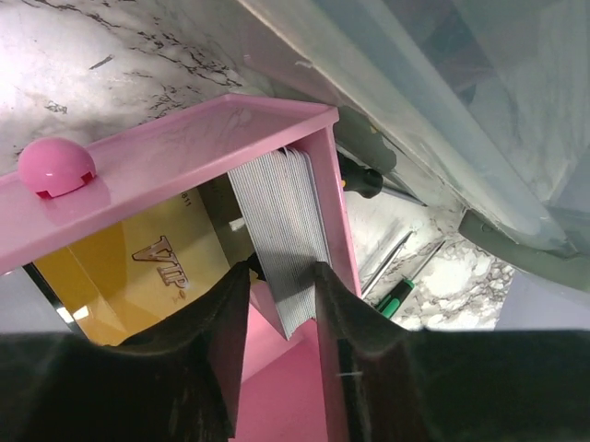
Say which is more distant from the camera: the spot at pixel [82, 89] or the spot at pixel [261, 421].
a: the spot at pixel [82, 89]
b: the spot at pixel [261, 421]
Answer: b
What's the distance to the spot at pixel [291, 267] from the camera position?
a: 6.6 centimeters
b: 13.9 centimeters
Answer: b
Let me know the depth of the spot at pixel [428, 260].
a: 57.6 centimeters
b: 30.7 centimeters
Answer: b
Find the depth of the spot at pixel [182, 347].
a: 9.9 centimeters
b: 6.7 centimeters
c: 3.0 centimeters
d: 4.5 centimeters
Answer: b
